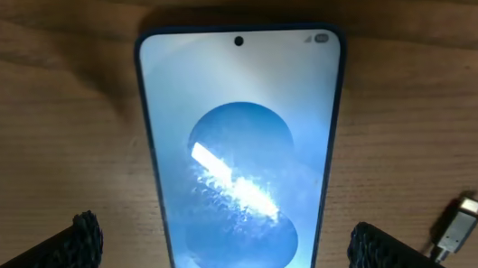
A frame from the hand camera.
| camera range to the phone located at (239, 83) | 0.111 m |
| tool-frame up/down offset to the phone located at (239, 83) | 0.042 m up |
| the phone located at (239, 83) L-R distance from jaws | 0.006 m right |
